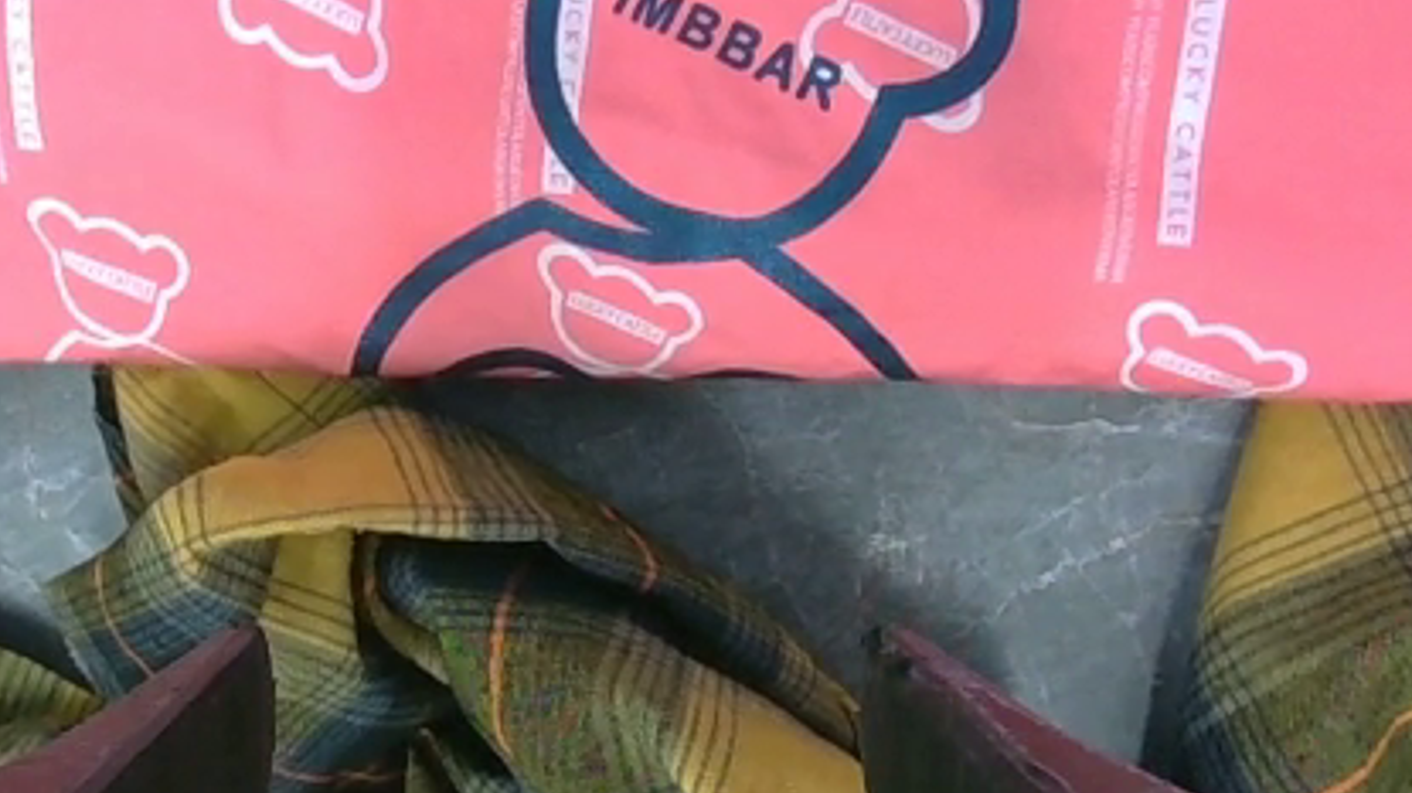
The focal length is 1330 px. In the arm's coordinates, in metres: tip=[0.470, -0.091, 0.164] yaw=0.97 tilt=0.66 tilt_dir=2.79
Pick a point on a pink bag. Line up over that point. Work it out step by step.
Pink bag: pixel (1165, 32)
Where the gripper would land: (694, 407)
Offset right in the image ~ 0.080 m
Offset up in the image ~ 0.074 m
Image right, in the arm's axes = (cos(yaw), sin(yaw)) = (cos(0.97), sin(0.97)) = (0.565, 0.825)
Image up, in the arm's axes = (-sin(yaw), cos(yaw)) = (-0.825, 0.565)
Move = offset right * image right + offset up * image up = 0.080 * (0.565, 0.825) + 0.074 * (-0.825, 0.565) = (-0.016, 0.108) m
Goal = tip + move = (0.470, -0.091) + (-0.016, 0.108) = (0.454, 0.017) m
Length of the move = sqrt((-0.016)**2 + 0.108**2) = 0.109 m
Lined up to begin with (within 0.02 m)? 0.109 >= 0.02, so no
